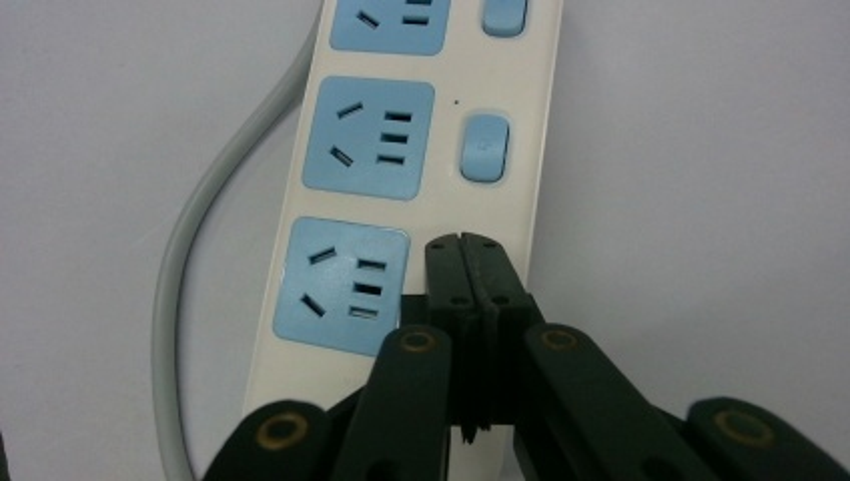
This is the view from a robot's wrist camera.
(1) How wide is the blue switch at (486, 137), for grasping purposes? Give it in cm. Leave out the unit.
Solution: 1.2
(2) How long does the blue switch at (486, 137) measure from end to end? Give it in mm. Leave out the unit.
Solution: 18
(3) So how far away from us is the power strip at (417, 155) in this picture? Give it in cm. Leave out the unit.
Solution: 11.9
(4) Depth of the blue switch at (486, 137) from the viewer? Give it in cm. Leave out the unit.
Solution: 11.5
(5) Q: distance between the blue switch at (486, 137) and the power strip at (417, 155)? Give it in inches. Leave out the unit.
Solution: 0.7
